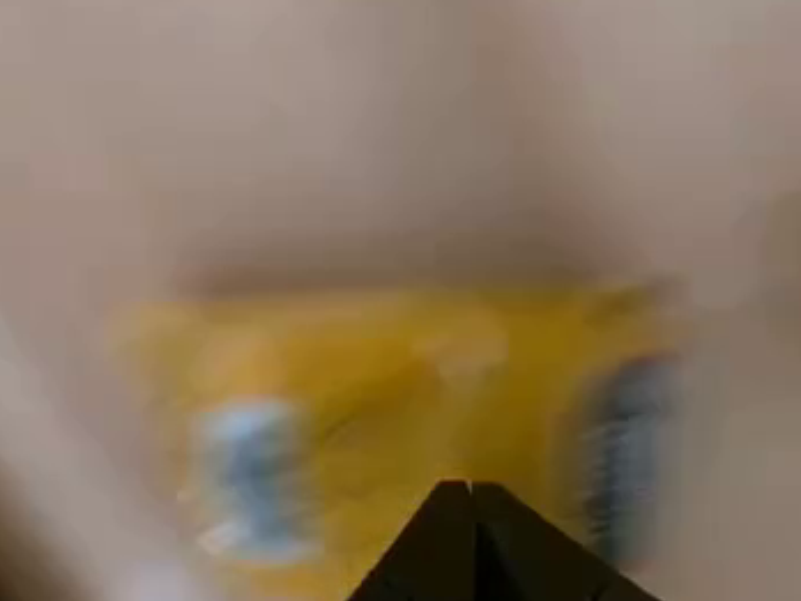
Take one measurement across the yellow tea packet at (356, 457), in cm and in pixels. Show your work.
True size ≈ 7.2 cm
Opposite edges: (169, 468), (603, 444)
Apparent size = √((603 − 169)² + (468 − 444)²) = 435 px
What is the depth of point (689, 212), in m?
0.099
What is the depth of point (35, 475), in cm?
13.6
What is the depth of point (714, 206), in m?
0.098
